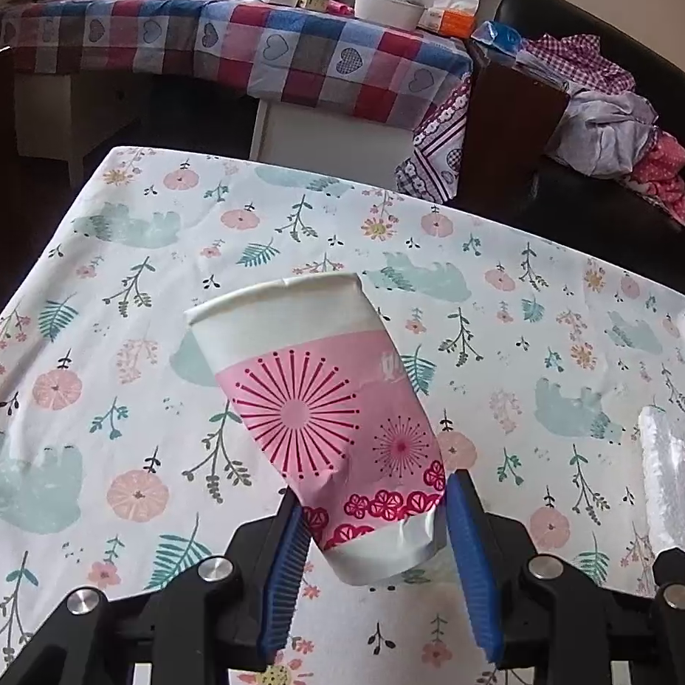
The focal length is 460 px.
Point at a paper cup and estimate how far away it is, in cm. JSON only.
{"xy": [302, 353], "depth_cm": 11.6}
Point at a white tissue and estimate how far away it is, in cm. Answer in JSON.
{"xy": [666, 463], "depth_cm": 19.9}
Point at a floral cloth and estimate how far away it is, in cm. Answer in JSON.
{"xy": [88, 450], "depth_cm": 14.8}
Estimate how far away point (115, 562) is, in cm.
12.7
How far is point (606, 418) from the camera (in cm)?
25.0
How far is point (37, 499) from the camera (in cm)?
12.7
